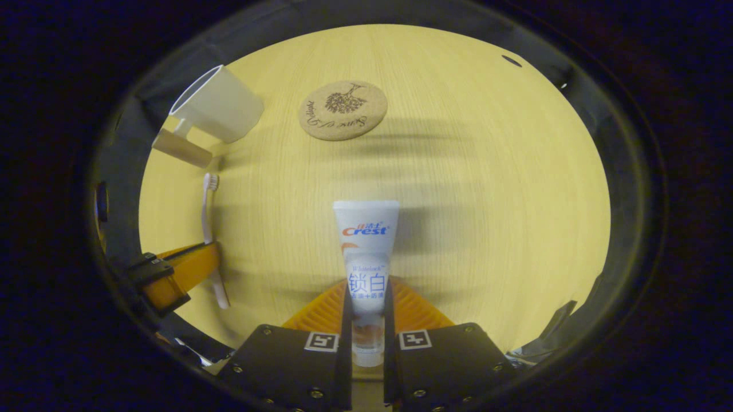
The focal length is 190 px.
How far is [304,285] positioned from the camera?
168 millimetres

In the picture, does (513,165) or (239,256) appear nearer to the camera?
(513,165)

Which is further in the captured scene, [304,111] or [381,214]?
[304,111]

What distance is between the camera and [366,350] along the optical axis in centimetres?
13.1

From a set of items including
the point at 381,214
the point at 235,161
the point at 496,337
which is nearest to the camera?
the point at 381,214

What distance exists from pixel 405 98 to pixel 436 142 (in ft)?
0.24

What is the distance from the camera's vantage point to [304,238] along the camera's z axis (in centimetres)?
17.0

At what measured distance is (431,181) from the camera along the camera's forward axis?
156 millimetres

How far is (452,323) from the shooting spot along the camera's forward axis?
7.9 centimetres

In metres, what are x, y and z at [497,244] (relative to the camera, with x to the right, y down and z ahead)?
(0.129, 0.021, 0.143)

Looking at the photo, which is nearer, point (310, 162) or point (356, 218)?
point (356, 218)

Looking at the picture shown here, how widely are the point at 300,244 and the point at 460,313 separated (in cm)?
17.3

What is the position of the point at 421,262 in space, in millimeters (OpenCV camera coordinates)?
(53, 38, 154)

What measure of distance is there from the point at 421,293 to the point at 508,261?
9.6 centimetres

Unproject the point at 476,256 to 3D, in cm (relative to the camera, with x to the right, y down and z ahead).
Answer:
(10.5, 3.3, 14.6)

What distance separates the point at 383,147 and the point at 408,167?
31 millimetres

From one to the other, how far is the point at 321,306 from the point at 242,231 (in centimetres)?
14.0

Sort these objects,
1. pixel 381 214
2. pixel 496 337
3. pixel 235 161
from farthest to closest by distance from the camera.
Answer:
pixel 235 161, pixel 496 337, pixel 381 214

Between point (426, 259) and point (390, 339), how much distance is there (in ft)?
0.31

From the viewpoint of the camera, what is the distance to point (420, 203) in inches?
6.17

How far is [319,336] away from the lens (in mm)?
71

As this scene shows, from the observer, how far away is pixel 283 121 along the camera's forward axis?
18.2cm

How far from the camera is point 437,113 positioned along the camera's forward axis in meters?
0.16
